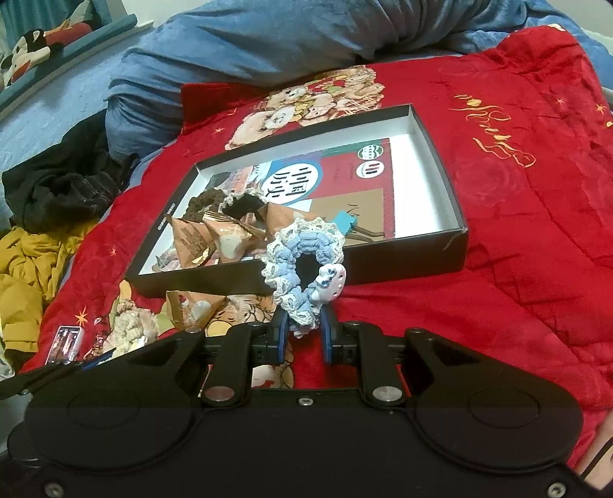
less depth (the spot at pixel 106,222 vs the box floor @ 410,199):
box floor @ 410,199
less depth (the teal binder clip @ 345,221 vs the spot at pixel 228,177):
teal binder clip @ 345,221
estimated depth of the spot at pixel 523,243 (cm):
16.7
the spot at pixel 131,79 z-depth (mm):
552
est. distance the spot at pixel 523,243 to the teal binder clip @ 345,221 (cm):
15.1
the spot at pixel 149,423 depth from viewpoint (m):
0.042
